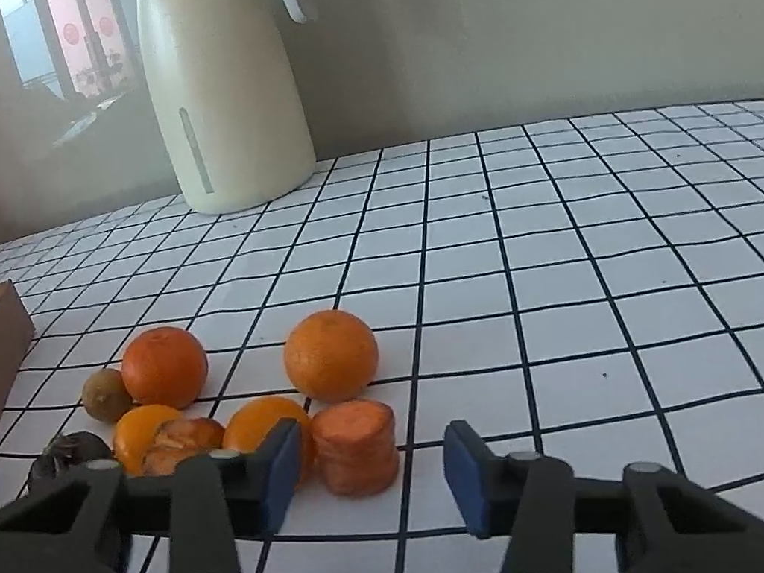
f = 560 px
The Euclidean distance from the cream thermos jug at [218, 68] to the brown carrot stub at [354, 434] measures 361 mm.
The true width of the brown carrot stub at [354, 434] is 27 mm.
